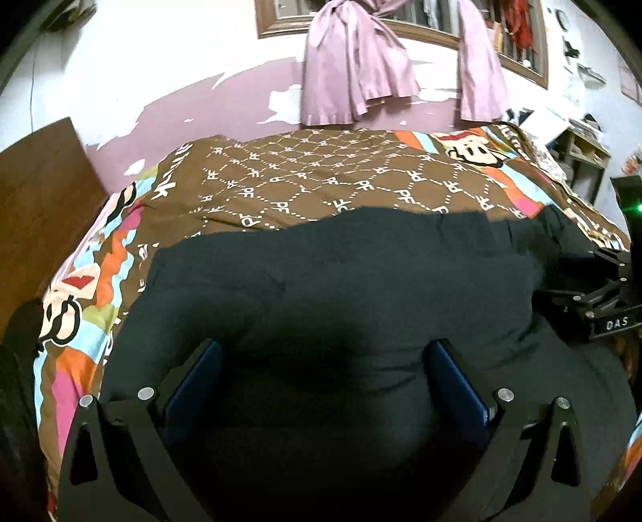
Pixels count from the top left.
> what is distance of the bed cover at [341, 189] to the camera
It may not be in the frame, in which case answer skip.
about 41.5 cm
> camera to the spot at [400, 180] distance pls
about 40.4 cm
